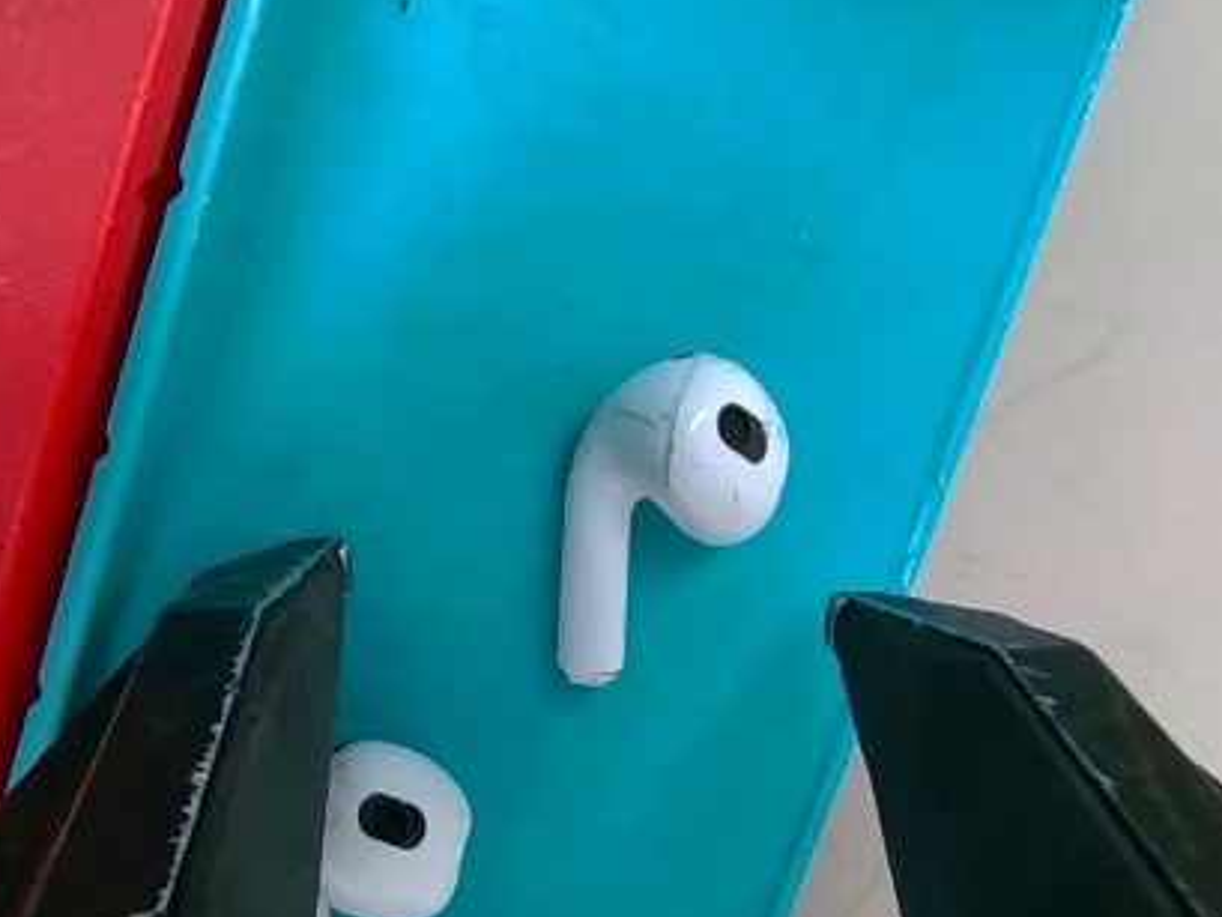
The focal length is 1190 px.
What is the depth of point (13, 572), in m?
0.089
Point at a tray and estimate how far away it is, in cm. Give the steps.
Pixel: (467, 132)
Opposite edges: (176, 202), (937, 521)
Apparent size = √((937 - 176)² + (521 - 202)²) = 825 px
Real size ≈ 7.7 cm
Depth = focal length · real size / apparent size = 1190 · 7.7 / 825 = 11.1 cm
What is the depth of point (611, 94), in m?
0.110
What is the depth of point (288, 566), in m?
0.094
